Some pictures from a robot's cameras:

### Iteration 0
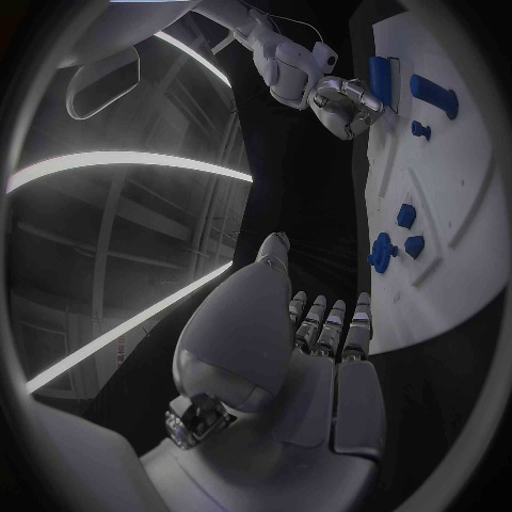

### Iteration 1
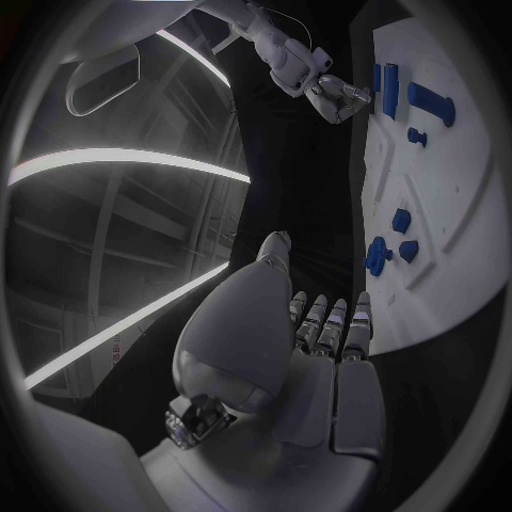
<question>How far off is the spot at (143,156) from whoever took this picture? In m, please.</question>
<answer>Approx. 1.11 m</answer>
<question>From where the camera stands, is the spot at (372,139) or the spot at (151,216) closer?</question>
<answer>The spot at (372,139)</answer>
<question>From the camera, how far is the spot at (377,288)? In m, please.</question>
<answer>Approx. 0.20 m</answer>
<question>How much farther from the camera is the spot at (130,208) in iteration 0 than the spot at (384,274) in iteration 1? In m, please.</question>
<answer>1.34 m</answer>
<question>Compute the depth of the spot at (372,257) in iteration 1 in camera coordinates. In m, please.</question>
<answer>Approx. 0.21 m</answer>
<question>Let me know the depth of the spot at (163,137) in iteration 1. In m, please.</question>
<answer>Approx. 1.89 m</answer>
